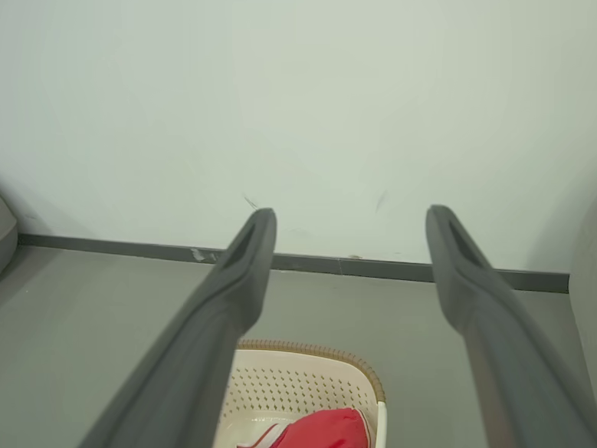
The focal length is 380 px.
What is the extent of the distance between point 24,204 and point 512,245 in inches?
46.82

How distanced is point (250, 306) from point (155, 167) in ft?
2.478

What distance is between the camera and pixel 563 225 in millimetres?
533

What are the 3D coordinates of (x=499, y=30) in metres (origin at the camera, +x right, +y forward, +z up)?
(0.231, 0.404, 0.223)

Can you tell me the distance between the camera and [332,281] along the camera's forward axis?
2.563 ft

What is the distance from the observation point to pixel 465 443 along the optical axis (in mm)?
497

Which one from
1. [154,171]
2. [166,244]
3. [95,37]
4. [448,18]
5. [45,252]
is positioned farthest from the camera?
[45,252]

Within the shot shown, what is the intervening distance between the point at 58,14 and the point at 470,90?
65.8 cm

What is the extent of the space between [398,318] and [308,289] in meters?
0.193

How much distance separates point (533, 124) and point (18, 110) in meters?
0.968

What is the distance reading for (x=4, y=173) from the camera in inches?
39.58

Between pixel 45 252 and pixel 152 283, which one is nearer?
pixel 152 283

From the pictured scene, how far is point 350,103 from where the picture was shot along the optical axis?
1.755ft

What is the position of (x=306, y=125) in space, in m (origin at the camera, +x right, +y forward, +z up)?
(0.013, 0.587, 0.155)

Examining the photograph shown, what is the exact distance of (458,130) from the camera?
0.500 meters

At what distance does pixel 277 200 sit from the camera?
0.717 metres

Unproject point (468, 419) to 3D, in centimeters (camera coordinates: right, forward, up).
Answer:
(23.6, 51.8, -27.1)

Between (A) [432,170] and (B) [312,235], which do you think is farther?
(B) [312,235]

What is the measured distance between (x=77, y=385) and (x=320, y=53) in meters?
0.719

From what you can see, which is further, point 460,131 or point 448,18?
point 460,131

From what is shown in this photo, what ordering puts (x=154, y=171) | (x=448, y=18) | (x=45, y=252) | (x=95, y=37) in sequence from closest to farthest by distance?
(x=448, y=18) → (x=95, y=37) → (x=154, y=171) → (x=45, y=252)

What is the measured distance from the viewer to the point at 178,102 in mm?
652

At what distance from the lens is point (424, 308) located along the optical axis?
0.677 meters
